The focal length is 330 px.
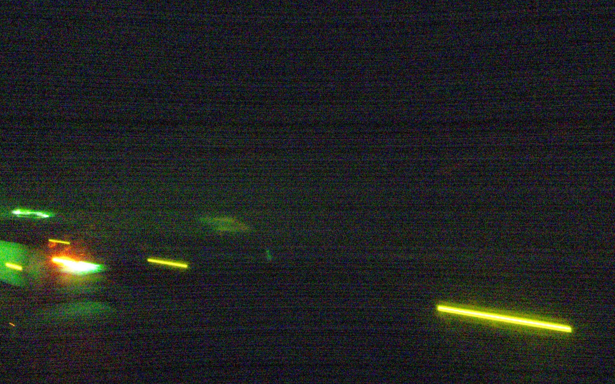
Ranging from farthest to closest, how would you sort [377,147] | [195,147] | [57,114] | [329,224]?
[57,114] > [195,147] > [329,224] > [377,147]

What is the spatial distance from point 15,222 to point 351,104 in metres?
6.05

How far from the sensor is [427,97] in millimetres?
1981

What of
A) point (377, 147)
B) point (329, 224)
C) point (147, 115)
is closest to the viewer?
point (377, 147)

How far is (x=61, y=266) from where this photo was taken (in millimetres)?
4596

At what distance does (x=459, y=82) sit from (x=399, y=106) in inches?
14.2

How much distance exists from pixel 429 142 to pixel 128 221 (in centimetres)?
324

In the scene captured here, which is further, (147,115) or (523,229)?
(147,115)

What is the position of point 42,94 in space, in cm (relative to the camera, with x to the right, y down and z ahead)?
(-388, -137, 496)

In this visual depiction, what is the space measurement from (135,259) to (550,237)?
12.1 feet

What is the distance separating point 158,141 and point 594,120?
3.42m

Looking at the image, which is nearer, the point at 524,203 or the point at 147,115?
the point at 524,203

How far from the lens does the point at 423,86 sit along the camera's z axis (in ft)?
6.60

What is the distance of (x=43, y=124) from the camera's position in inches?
194

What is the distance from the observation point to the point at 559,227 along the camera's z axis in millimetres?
1650

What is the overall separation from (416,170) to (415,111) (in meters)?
0.35

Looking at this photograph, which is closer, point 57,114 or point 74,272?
point 74,272

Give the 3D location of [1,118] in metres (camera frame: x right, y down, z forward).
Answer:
(-5.30, -1.22, 5.88)

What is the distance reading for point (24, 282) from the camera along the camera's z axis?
17.0 feet

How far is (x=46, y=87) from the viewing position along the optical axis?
193 inches

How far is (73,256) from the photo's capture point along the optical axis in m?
4.43

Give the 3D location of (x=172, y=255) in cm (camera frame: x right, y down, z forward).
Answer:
(-130, 59, 322)

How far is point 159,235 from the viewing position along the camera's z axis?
11.2ft
